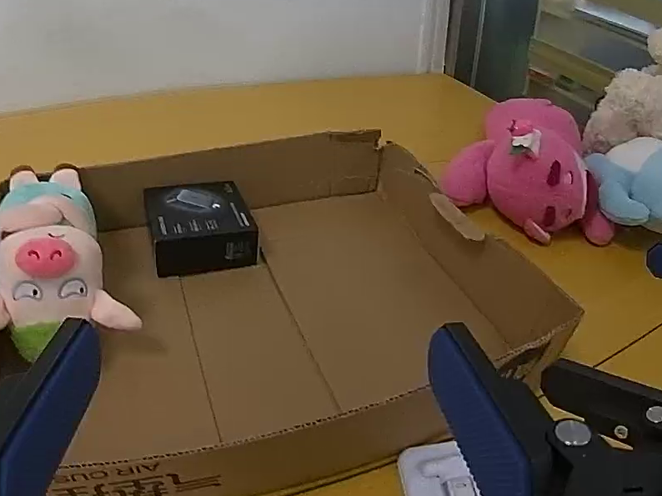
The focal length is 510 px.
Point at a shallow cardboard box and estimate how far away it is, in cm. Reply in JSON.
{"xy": [280, 373], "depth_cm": 38.0}
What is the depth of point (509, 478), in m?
0.067
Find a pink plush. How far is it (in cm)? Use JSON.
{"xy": [525, 166], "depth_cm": 51.7}
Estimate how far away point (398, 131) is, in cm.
80.6
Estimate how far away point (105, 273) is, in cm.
47.7
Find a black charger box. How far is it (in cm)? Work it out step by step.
Location: (201, 226)
Edges: (150, 234), (253, 219)
Apparent size = sqrt((253 - 150)**2 + (234 - 219)**2) = 104 px
True size ~ 9.9 cm
Distance from the camera = focal length * true size / apparent size = 510 * 9.9 / 104 = 48.5 cm
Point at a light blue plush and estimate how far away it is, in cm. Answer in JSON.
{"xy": [641, 196], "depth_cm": 48.7}
